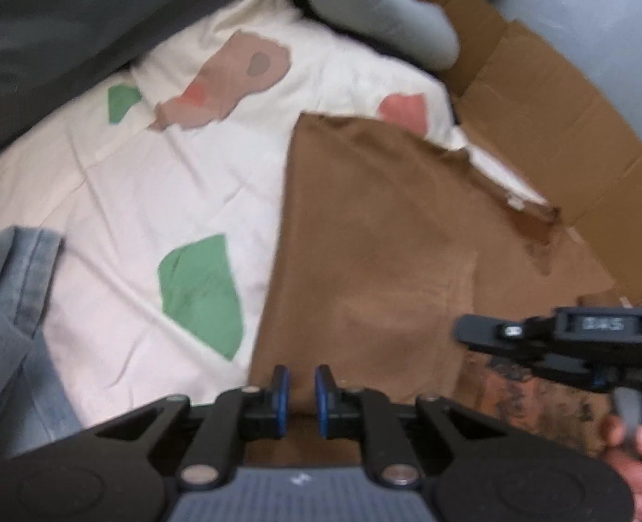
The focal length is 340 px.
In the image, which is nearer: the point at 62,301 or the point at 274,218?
the point at 62,301

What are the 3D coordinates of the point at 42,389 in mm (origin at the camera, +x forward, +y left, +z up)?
(140, 158, -71)

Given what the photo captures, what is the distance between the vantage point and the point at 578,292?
0.37 m

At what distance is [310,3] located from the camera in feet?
1.13

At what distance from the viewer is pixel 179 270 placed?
0.21 meters

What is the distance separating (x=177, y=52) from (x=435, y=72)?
34.6cm

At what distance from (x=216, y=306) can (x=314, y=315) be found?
6.1 centimetres

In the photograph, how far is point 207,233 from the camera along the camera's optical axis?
226 mm

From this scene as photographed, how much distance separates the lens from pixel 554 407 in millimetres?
265

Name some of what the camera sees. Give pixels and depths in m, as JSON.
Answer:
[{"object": "cream sheet", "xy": [128, 226], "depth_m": 0.212}, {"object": "grey garment", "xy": [386, 18], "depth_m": 0.320}]

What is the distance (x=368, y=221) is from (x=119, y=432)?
0.23 meters

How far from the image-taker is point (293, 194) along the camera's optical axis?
0.26 m

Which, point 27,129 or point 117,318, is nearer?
point 117,318

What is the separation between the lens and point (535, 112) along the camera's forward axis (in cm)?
47.1

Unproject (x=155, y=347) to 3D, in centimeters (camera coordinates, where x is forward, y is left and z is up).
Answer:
(18.0, 9.5, -4.9)

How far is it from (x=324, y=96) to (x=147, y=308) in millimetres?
235

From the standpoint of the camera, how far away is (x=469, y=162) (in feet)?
1.19

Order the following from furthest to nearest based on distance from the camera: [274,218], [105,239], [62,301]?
1. [274,218]
2. [105,239]
3. [62,301]
